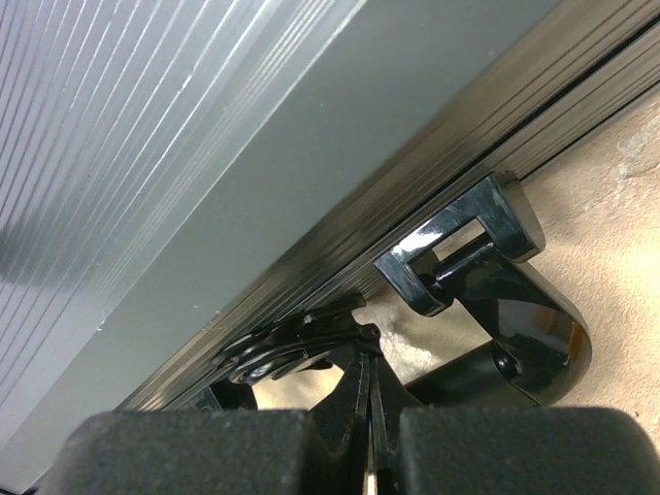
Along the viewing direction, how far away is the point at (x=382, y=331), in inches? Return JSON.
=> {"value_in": 7}
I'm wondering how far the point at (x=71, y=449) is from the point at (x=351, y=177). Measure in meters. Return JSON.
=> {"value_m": 0.04}
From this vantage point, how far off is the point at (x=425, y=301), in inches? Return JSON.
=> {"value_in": 4}
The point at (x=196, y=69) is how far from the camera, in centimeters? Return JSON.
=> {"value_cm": 7}
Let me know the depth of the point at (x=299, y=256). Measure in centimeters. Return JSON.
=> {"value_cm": 8}
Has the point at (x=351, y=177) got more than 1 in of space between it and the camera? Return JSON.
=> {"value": true}
